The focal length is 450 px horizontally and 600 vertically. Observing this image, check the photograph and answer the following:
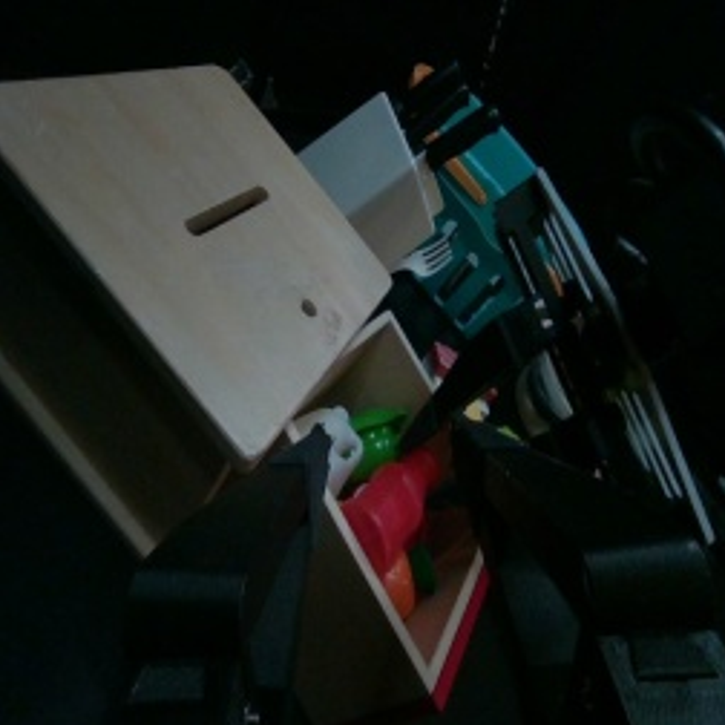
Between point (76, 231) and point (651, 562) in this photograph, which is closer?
point (651, 562)

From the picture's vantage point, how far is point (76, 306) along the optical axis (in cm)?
17.5

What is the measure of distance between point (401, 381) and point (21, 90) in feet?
0.644

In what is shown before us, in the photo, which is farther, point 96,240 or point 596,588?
point 96,240

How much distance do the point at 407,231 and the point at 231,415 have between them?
0.725 ft

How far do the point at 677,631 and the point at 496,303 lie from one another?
41.5 cm

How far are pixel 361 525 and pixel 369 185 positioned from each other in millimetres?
190

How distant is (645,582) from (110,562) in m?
0.205

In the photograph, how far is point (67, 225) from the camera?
160 mm

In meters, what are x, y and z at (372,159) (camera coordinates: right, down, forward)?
(0.007, -0.111, 0.331)

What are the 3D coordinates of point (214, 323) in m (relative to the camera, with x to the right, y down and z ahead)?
(-0.058, -0.011, 0.177)

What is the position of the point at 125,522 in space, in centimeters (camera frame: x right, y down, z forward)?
(-10.7, 5.4, 20.3)

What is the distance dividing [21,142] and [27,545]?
0.118 meters

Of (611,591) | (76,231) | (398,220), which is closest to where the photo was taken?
(611,591)

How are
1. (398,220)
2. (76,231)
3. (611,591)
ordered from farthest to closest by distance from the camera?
(398,220) > (76,231) > (611,591)

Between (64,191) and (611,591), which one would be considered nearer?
(611,591)

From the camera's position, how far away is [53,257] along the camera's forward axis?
0.171 m

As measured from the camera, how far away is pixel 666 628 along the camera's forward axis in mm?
70

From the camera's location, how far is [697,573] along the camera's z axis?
7.1 cm

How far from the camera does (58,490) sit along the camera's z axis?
0.652 ft

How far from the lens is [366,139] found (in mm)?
341

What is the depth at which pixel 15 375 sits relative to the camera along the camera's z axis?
203 mm

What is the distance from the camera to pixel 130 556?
0.203m
